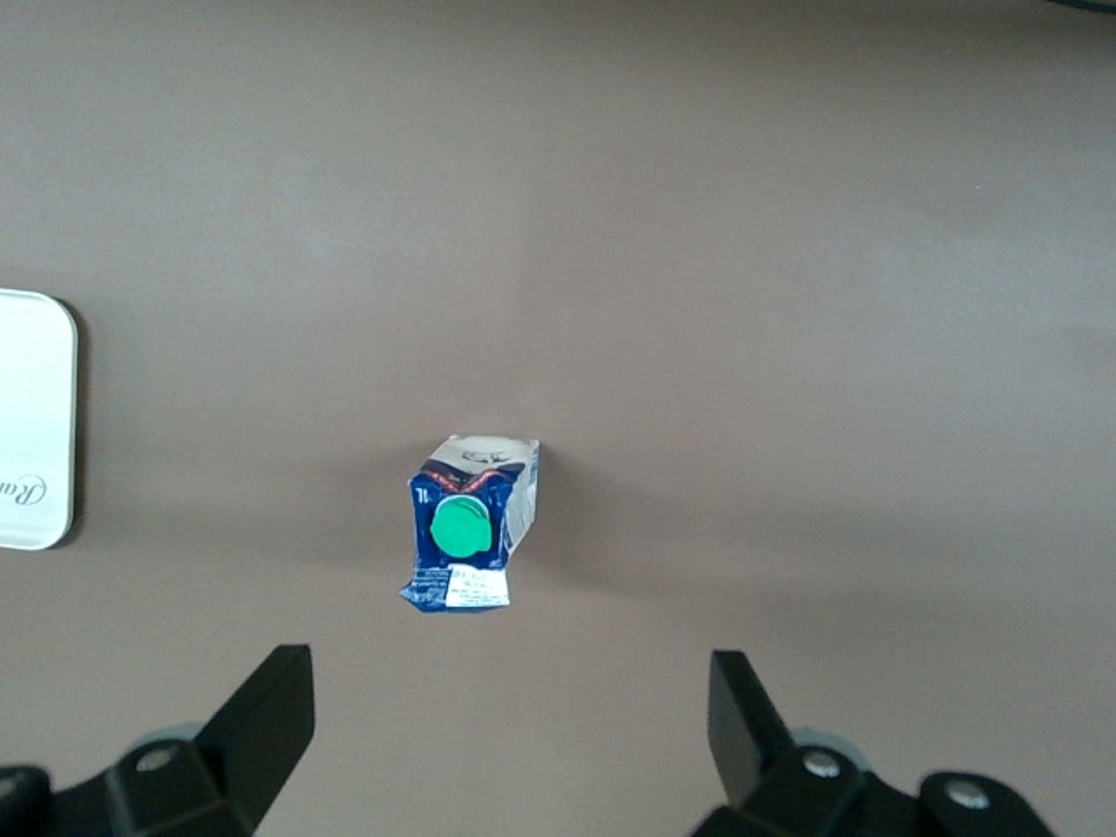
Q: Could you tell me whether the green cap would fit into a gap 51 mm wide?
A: yep
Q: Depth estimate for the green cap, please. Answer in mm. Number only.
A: 377
